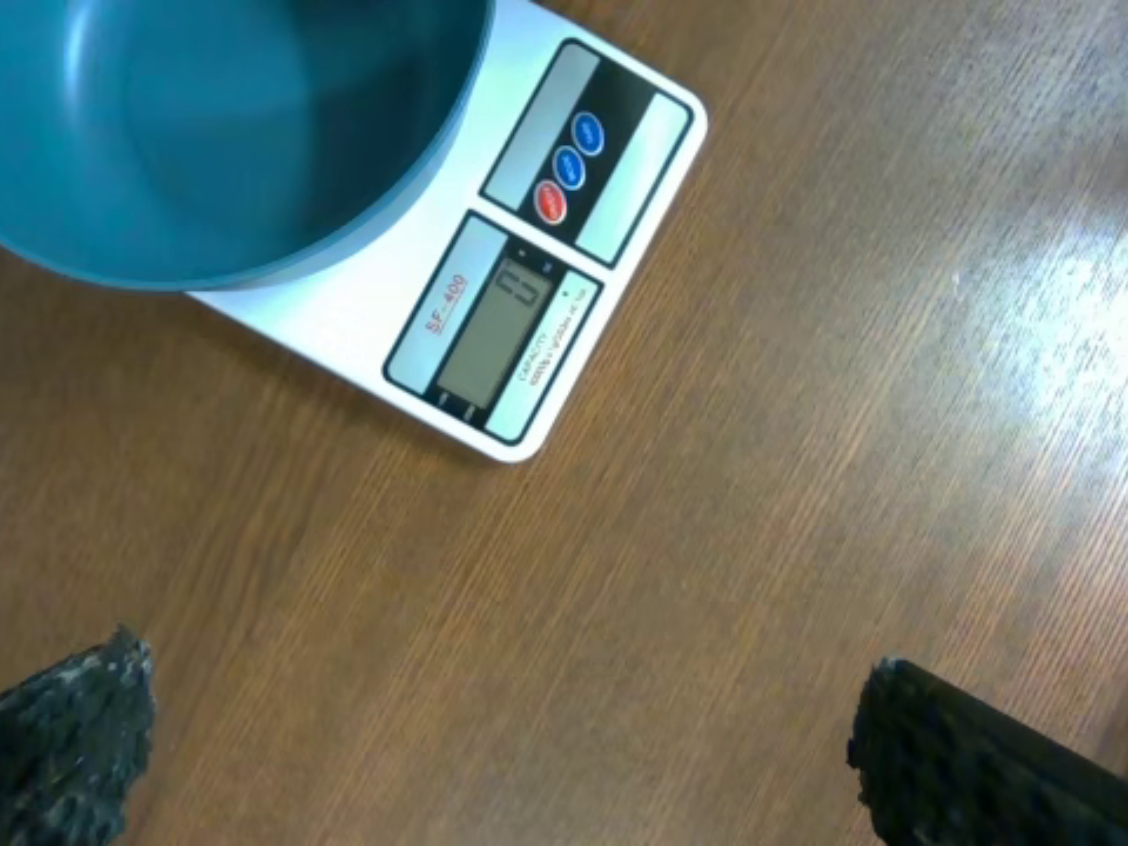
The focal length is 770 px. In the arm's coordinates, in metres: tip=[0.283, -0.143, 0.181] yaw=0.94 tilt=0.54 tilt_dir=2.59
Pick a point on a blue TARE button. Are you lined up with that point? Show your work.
Blue TARE button: pixel (586, 125)
Where the gripper would land: (538, 556)
Gap right in the image ≈ 0.016 m
Gap up in the image ≈ 0.156 m
Image right, in the arm's axes = (cos(yaw), sin(yaw)) = (cos(0.94), sin(0.94)) = (0.590, 0.808)
Image up, in the arm's axes = (-sin(yaw), cos(yaw)) = (-0.808, 0.590)
Move = gap right × image right + gap up × image up = 0.016 × (0.590, 0.808) + 0.156 × (-0.808, 0.590) = (-0.117, 0.105) m
New position = tip + move = (0.283, -0.143) + (-0.117, 0.105) = (0.166, -0.038) m
Distance to move = √((-0.117)² + 0.105²) = 0.157 m
Lined up (within 0.02 m)? 0.157 ≥ 0.02, so no
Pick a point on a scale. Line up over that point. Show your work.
Scale: pixel (450, 309)
Where the gripper would land: (538, 556)
Gap right in the image ≈ -0.032 m
Gap up in the image ≈ 0.088 m
Image right, in the arm's axes = (cos(yaw), sin(yaw)) = (cos(0.94), sin(0.94)) = (0.590, 0.808)
Image up, in the arm's axes = (-sin(yaw), cos(yaw)) = (-0.808, 0.590)
Move = gap right × image right + gap up × image up = -0.032 × (0.590, 0.808) + 0.088 × (-0.808, 0.590) = (-0.090, 0.026) m
New position = tip + move = (0.283, -0.143) + (-0.090, 0.026) = (0.193, -0.117) m
Distance to move = √((-0.090)² + 0.026²) = 0.094 m
Lined up to begin with (within 0.02 m)? 0.094 ≥ 0.02, so no
